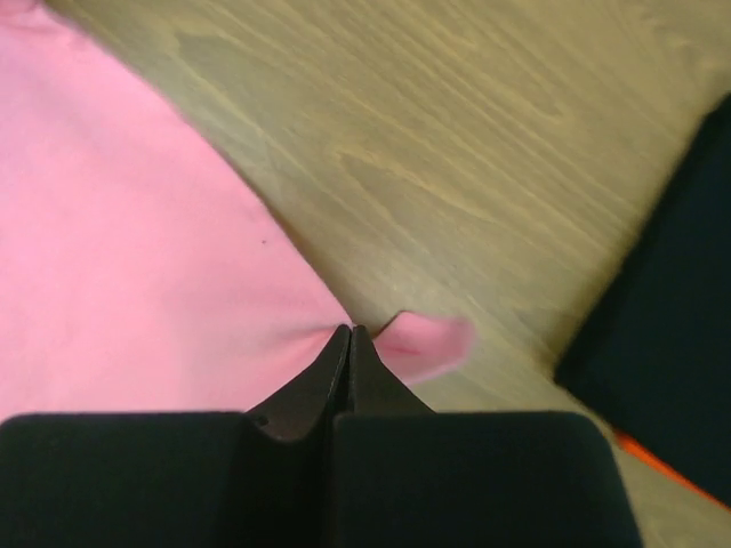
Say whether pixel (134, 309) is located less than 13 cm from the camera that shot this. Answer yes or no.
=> No.
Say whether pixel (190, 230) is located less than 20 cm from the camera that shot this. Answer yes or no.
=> No.
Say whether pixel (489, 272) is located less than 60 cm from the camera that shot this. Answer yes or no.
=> Yes.
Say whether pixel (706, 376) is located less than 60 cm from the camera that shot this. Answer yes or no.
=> Yes.
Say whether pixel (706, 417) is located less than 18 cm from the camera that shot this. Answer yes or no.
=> No.
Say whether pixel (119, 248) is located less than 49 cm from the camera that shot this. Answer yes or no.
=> Yes.
